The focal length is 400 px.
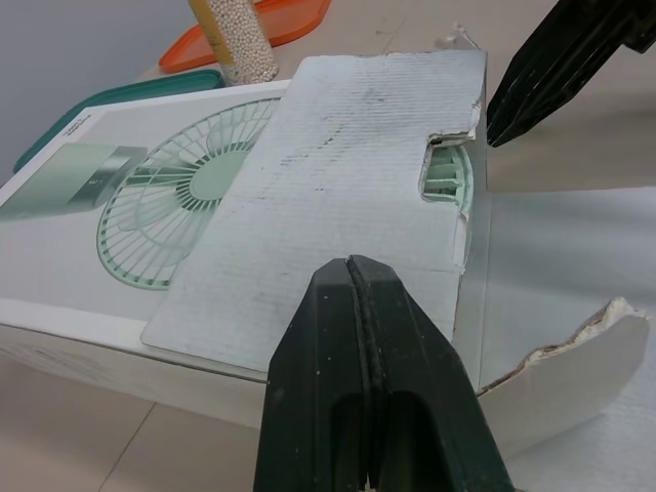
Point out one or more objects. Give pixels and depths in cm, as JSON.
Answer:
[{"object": "pale green fan", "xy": [448, 172], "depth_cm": 12.8}]

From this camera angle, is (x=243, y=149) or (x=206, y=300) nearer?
(x=206, y=300)

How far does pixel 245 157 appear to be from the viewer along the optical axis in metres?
0.175

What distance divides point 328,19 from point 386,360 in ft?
1.741

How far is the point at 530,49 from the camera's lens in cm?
19.0

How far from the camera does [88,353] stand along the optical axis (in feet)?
0.469

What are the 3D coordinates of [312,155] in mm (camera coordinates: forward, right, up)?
(147, -7, 32)

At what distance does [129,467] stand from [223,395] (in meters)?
0.104

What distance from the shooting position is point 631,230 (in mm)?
191

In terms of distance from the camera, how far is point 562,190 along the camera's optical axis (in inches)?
8.60

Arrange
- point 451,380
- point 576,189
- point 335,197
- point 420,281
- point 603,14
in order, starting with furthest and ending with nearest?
point 576,189 → point 603,14 → point 335,197 → point 420,281 → point 451,380

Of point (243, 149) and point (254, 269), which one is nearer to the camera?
point (254, 269)

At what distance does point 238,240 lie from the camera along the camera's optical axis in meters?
0.131

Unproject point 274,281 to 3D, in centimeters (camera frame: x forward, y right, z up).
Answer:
(11.5, -1.6, -1.0)

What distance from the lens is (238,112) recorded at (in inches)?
7.84

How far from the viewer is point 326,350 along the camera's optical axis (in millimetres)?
64

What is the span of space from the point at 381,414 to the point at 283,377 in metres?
0.016

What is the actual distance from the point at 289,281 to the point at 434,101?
3.41 inches
